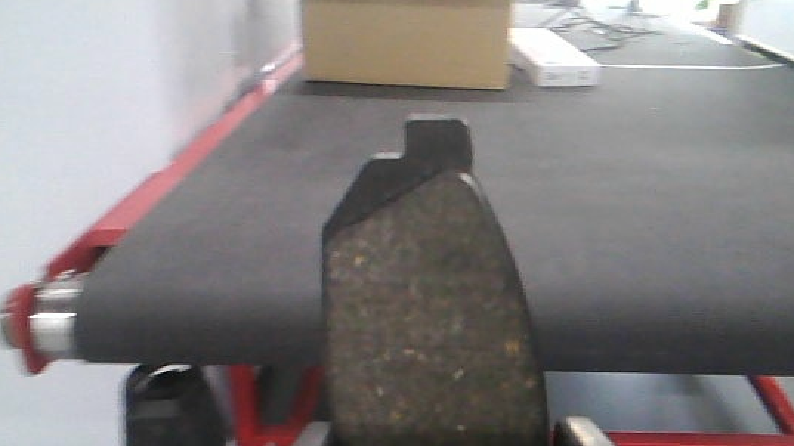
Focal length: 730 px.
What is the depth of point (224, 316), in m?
0.733
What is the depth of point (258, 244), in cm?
84.0
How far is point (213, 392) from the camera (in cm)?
84.1
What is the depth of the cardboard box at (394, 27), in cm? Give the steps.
Real size: about 43.8 cm
Edges: (302, 27), (510, 27)
Size in pixels = 510 - 302 = 208 px
Depth = focal length * real size / size in pixels = 730 * 43.8 / 208 = 153.7 cm
